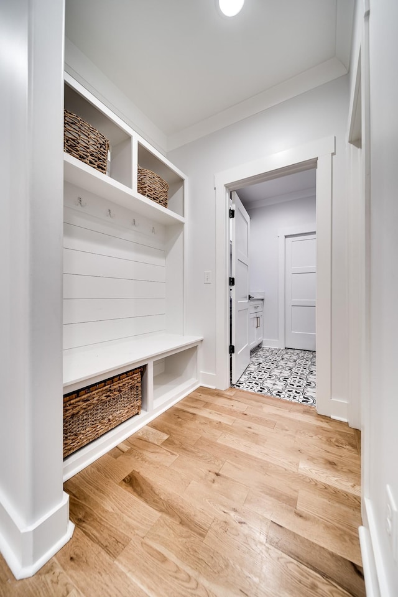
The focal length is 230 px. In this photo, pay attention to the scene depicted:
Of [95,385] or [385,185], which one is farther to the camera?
[95,385]

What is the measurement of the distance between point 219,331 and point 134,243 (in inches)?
43.0

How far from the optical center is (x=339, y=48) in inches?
60.1

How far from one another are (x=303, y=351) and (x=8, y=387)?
373cm

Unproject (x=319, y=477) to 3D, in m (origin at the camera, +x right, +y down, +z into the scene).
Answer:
(0.58, 0.86, 1.10)

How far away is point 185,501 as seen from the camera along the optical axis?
972 mm

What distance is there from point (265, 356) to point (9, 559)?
3062 millimetres

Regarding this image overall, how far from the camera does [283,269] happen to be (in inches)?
152

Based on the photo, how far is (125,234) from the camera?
1.96 metres

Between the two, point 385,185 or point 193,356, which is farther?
point 193,356

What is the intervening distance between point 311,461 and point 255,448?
290mm

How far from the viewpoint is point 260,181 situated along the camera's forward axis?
2.00 meters

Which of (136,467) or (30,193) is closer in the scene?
(30,193)

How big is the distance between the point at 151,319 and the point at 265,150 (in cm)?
177

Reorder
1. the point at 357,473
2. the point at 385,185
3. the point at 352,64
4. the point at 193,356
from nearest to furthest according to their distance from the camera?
the point at 385,185
the point at 357,473
the point at 352,64
the point at 193,356

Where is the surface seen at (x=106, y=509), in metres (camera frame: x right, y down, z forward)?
(-0.38, 0.86, 0.94)

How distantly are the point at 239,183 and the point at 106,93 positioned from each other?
125 centimetres

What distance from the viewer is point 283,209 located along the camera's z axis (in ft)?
12.7

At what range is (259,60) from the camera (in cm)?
163

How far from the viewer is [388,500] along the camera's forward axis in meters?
0.58

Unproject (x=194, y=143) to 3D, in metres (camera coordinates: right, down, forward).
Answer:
(-0.05, -1.51, 2.26)

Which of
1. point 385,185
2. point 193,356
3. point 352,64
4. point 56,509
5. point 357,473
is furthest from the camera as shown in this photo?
point 193,356

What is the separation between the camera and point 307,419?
1608mm
